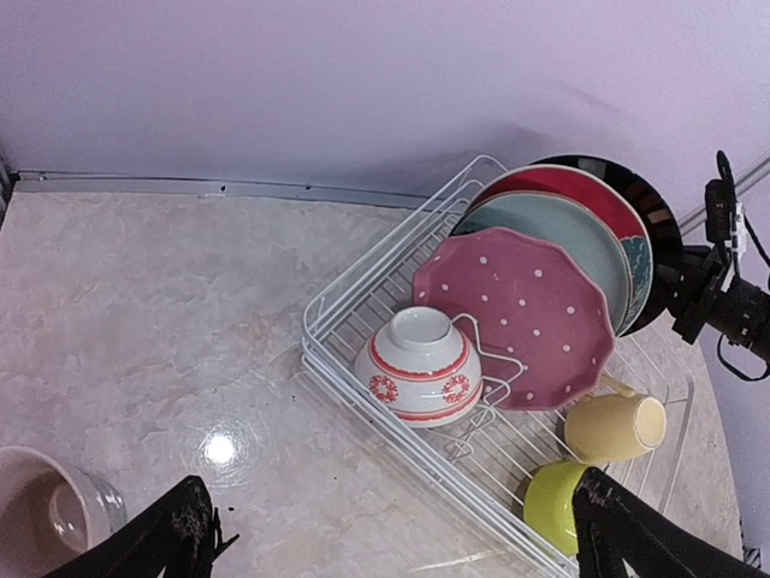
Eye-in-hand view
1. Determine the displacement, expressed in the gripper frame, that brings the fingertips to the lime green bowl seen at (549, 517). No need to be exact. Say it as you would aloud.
right by sixteen centimetres / down by twenty-seven centimetres / forward by sixteen centimetres
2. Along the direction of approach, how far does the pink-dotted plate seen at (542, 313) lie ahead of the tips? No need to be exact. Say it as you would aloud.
twenty-five centimetres
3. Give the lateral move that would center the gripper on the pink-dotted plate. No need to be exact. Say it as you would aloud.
right by fourteen centimetres
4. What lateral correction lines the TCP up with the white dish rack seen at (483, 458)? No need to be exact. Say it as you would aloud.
right by ten centimetres
